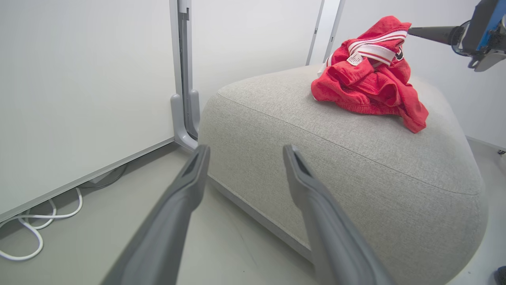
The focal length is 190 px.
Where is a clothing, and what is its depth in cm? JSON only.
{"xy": [367, 83], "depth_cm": 33.7}
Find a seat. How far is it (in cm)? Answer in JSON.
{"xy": [336, 158], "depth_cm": 29.6}
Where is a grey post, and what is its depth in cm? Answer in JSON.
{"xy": [183, 79], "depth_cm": 67.5}
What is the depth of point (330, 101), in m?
0.36
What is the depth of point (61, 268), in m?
0.39
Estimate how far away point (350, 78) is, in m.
0.32
